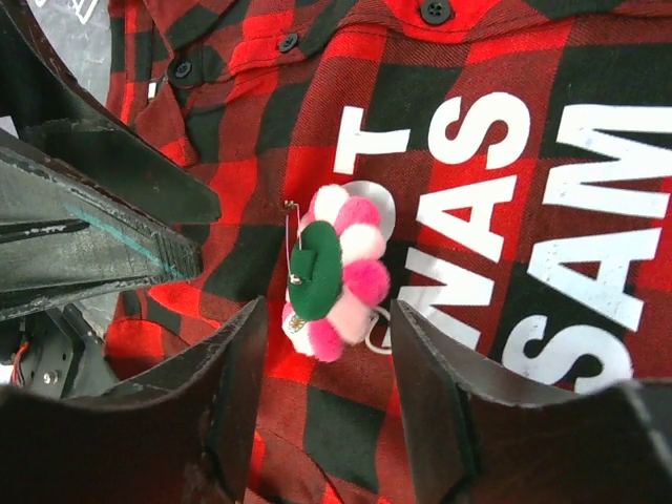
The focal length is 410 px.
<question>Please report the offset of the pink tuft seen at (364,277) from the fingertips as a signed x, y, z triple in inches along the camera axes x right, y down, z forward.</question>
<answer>(0.5, -0.5, 0.2)</answer>
